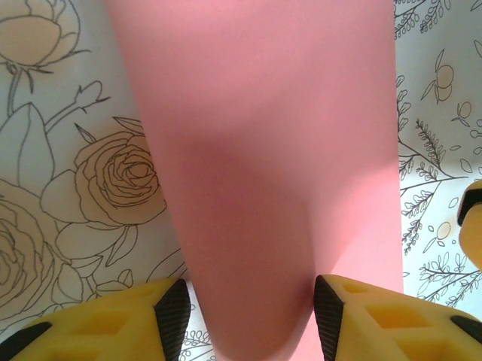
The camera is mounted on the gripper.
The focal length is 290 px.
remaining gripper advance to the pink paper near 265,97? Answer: I'd say 1.5 cm.
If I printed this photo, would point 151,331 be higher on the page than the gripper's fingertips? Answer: No.
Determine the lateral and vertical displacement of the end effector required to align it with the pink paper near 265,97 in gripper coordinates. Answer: It's 0.4 cm to the right and 5.7 cm up.
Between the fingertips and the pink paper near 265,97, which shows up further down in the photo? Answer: The fingertips are further down in the photo.
